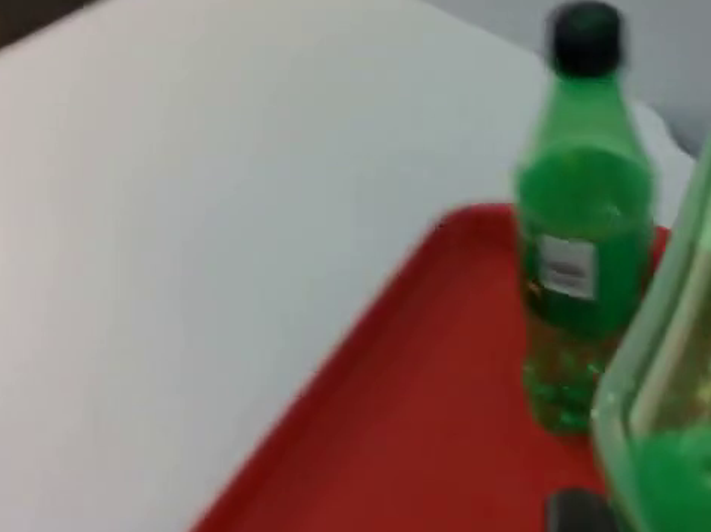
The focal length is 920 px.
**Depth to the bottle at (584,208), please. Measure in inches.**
Roughly 15 in from the viewpoint.

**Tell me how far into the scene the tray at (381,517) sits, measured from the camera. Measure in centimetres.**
48 cm from the camera.

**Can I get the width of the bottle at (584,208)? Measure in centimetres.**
Looks like 6 cm.

